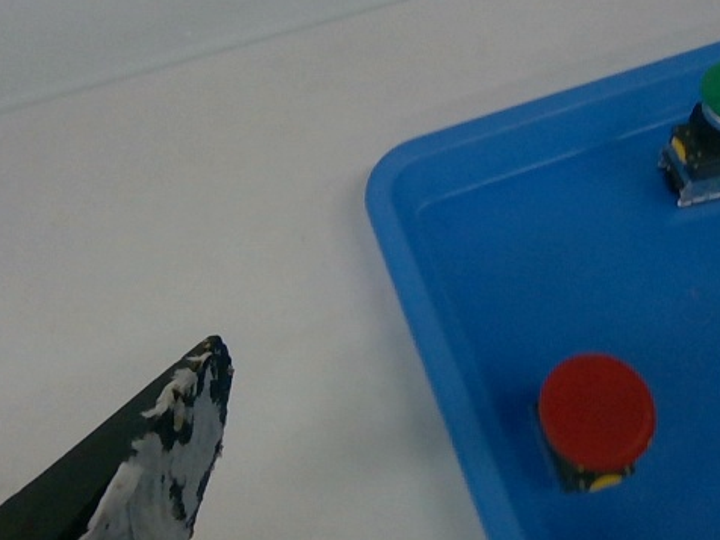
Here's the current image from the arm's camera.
From where the picture was taken, the red button at column 598, row 415 is about 20.5 centimetres away.
For the red button at column 598, row 415, the width is 3.8 centimetres.
